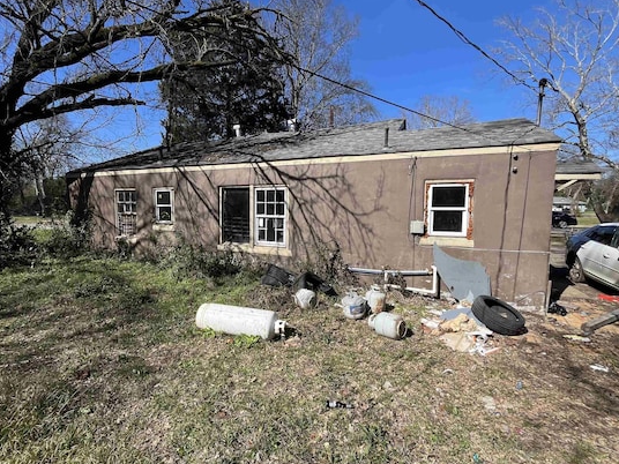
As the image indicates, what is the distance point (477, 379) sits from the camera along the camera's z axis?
437 cm

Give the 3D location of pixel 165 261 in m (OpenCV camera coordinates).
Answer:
(-4.35, 0.88, 9.65)

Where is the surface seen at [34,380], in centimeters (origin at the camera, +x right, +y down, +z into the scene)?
(-331, 178, 376)

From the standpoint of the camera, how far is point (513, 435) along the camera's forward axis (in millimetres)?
3365

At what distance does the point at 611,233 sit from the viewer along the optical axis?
8.58 metres

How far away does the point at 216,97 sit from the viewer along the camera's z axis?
2164cm

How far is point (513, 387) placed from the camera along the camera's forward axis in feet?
13.9

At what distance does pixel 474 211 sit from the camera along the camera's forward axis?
7160mm

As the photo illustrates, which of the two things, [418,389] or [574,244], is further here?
[574,244]

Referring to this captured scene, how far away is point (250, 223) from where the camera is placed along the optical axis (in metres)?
9.43

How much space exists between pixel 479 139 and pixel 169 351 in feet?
23.5

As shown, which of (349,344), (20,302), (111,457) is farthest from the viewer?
(20,302)

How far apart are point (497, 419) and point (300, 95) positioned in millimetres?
24816

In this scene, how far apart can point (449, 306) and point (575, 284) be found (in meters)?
5.02

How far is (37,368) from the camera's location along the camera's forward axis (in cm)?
404

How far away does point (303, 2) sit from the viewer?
62.8 ft

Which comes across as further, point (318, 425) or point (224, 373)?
point (224, 373)

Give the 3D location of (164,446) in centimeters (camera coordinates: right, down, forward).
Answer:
(-132, 194, 293)

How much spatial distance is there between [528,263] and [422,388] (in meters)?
4.28

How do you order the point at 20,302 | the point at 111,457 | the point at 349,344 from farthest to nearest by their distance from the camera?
the point at 20,302 > the point at 349,344 > the point at 111,457

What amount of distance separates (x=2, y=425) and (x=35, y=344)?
213 cm

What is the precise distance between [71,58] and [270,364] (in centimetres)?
1056

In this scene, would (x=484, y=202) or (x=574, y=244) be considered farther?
(x=574, y=244)
